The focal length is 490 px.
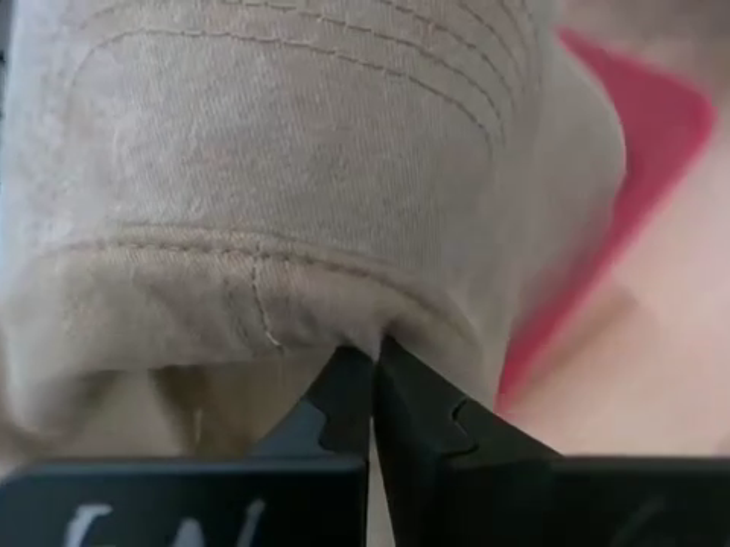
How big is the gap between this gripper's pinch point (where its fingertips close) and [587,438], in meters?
0.20

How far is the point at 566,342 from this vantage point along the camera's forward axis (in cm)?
27.3

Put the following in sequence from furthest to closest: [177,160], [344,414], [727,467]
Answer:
[177,160] > [344,414] > [727,467]

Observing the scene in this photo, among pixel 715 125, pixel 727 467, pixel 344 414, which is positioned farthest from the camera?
pixel 715 125

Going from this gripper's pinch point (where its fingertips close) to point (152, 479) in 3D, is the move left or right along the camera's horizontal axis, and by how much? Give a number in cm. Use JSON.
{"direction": "left", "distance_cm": 1.6}

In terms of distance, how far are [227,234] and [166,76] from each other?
0.03m

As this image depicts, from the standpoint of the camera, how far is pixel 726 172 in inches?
10.04

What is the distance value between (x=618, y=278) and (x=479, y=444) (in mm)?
237

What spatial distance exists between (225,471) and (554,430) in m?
0.27

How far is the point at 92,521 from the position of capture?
3.4cm

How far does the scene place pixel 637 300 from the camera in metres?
0.26

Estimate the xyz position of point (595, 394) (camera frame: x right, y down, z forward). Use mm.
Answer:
(120, 64, 266)

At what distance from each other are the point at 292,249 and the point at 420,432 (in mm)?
42

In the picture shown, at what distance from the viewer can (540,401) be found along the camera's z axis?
0.28 meters

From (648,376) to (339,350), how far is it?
22.3 centimetres

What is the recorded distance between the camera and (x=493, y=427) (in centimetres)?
6.7

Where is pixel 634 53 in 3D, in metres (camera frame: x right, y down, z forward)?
(0.142, -0.116, 0.272)

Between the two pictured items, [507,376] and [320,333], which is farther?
[507,376]

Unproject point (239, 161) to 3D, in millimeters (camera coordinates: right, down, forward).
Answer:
(-24, -21, 91)

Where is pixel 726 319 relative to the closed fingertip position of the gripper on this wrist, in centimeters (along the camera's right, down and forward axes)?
(17.3, 0.2, 14.1)

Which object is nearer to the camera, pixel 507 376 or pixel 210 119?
pixel 210 119

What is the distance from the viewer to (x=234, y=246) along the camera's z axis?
0.09 metres

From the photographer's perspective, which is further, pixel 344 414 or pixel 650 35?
pixel 650 35

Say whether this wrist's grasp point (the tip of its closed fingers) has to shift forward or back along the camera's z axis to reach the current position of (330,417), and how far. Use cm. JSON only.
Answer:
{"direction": "back", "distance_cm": 4.1}

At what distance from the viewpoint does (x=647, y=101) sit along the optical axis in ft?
0.87

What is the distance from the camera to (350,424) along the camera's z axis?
67 mm
